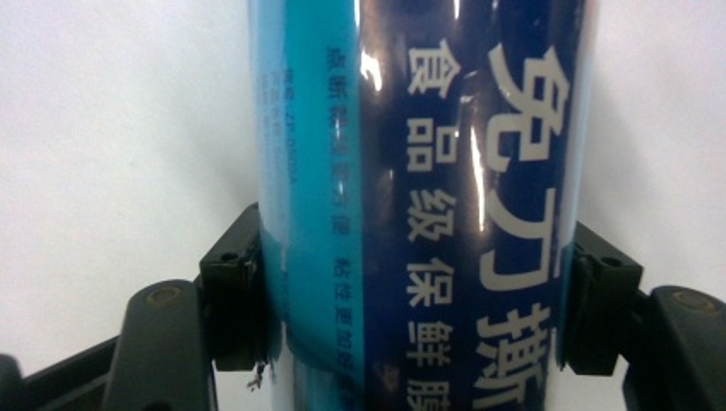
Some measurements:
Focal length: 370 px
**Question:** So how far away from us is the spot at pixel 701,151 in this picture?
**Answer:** About 4.7 in

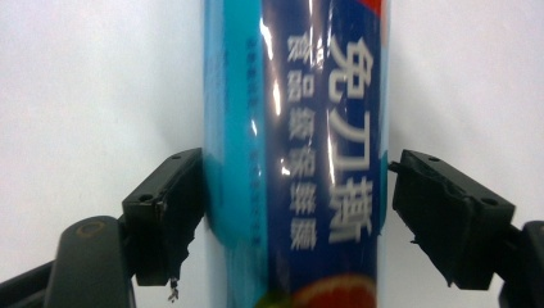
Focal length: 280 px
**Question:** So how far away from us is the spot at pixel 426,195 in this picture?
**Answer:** About 3.2 in

